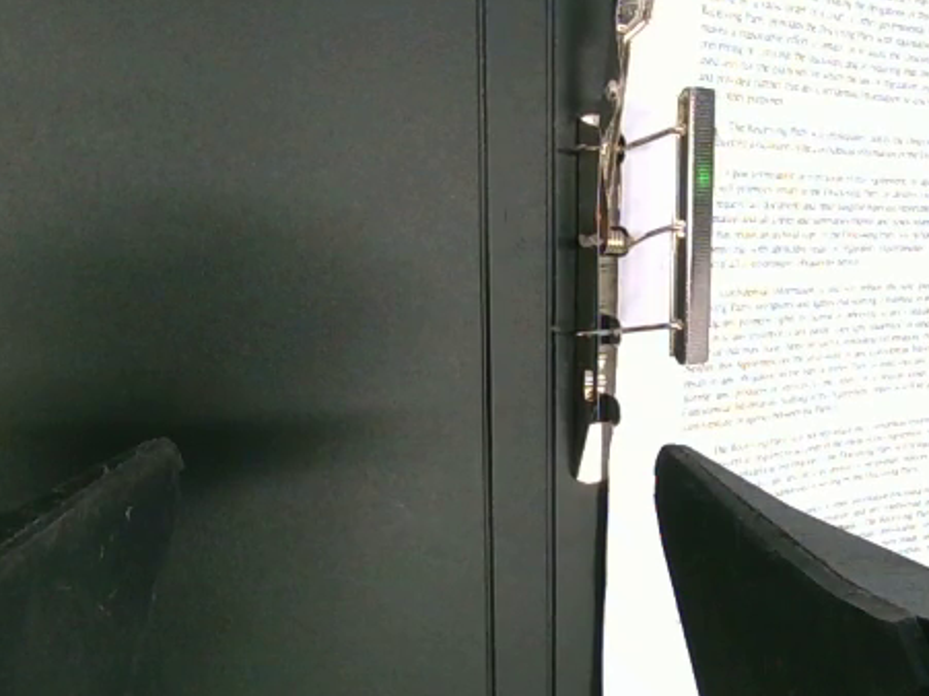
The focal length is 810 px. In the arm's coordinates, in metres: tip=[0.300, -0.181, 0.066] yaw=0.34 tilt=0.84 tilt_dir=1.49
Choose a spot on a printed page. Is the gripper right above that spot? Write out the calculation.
Printed page: pixel (886, 23)
Where the gripper would land: (336, 417)
Offset right in the picture ≈ 0.175 m
Offset up in the picture ≈ 0.111 m
Picture right, in the arm's axes = (cos(yaw), sin(yaw)) = (cos(0.34), sin(0.34)) = (0.943, 0.333)
Picture up, in the arm's axes = (-sin(yaw), cos(yaw)) = (-0.333, 0.943)
Move = offset right × picture right + offset up × picture up = 0.175 × (0.943, 0.333) + 0.111 × (-0.333, 0.943) = (0.128, 0.163) m
New position = tip + move = (0.300, -0.181) + (0.128, 0.163) = (0.428, -0.018) m
Length of the move = √(0.128² + 0.163²) = 0.207 m
Lined up (within 0.02 m)? 0.207 ≥ 0.02, so no
